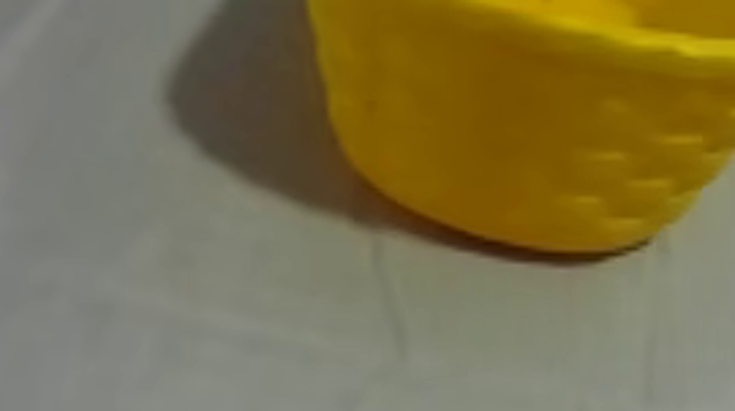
> How far into the scene is the yellow basket at pixel 524,134, counting from the camera, in centimetres? No need to be exact.
35 centimetres
> how far apart the yellow basket at pixel 524,134 and the surface at 344,235
Use centimetres. No need to be exact.
8 centimetres
> How far does the surface at 121,183 lie from the point of view of this shot, in centimetres? No need to be exact.
40 centimetres
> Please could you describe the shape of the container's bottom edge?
The bottom edge is smoothly curved and rounded.
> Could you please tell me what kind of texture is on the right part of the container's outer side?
A raised, woven-like pattern
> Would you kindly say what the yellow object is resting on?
A pale grey or whitish surface
